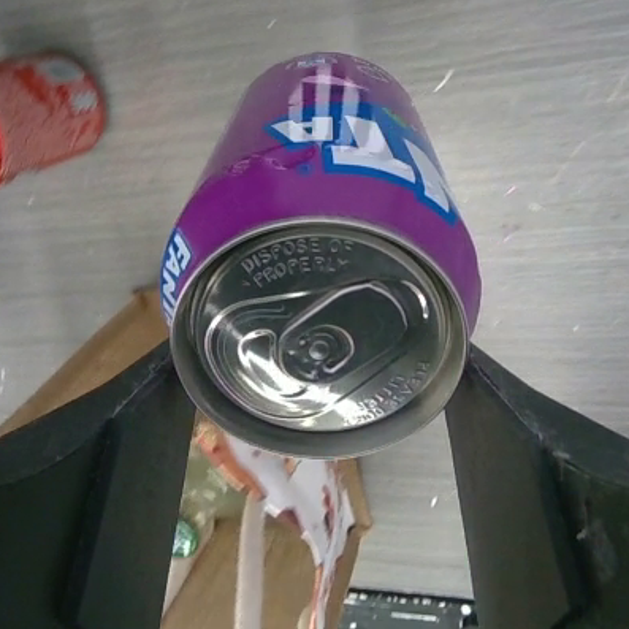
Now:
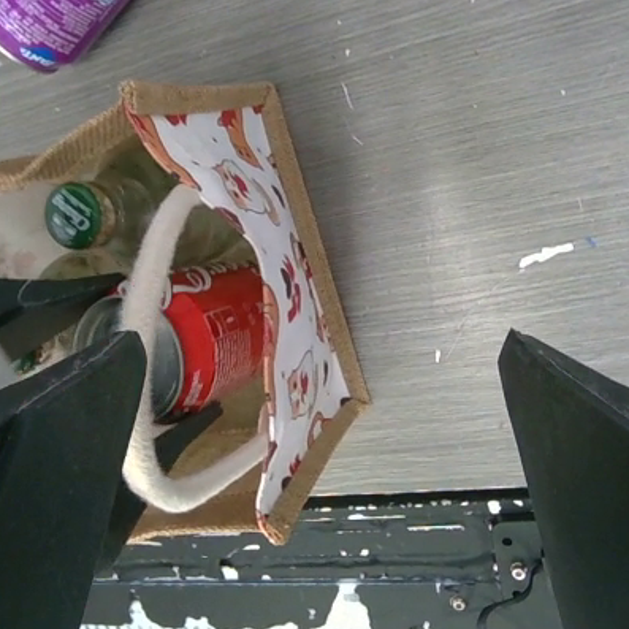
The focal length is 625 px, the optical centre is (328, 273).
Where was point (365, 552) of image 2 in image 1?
[353, 626]
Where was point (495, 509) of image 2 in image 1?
[466, 612]
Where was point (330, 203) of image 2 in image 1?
hidden
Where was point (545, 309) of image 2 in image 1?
hidden
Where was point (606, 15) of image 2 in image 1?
[625, 274]
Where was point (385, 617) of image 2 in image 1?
out of view
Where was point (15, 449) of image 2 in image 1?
on the gripper
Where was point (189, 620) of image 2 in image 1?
out of view
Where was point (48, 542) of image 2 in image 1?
on the gripper
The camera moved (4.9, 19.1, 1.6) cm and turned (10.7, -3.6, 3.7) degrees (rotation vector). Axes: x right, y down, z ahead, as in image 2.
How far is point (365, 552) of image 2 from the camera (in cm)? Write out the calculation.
Same point in image 1: (353, 626)
Lens distortion: small
With the camera's turn undone = (353, 626) rotated by (-10.7, 3.6, -3.7) degrees = (429, 799)
Disparity in y = 799 - 552 = 247 px
Pixels from centre = 799 - 273 = 526 px
Depth = (focal length * move down - pixels from centre * move ahead) / disparity = (625 * 19.1 - 526 * 1.6) / 247 = (11937.5 - 841.6) / 247 = 11095.9 / 247 = 44.9 cm
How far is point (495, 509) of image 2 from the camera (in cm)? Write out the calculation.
Same point in image 1: (466, 612)
Lens distortion: small
With the camera's turn undone = (466, 612) rotated by (-10.7, 3.6, -3.7) degrees = (559, 778)
Disparity in y = 778 - 509 = 269 px
Pixels from centre = 778 - 273 = 505 px
Depth = (focal length * move down - pixels from centre * move ahead) / disparity = (625 * 19.1 - 505 * 1.6) / 269 = (11937.5 - 808) / 269 = 11129.5 / 269 = 41.4 cm
